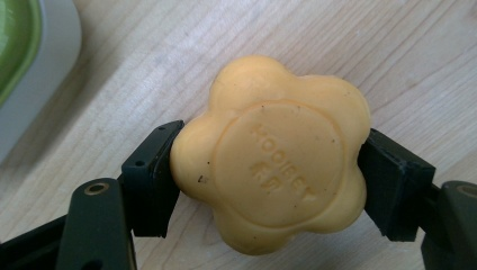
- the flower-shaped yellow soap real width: 56 mm
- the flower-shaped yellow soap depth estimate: 68 mm
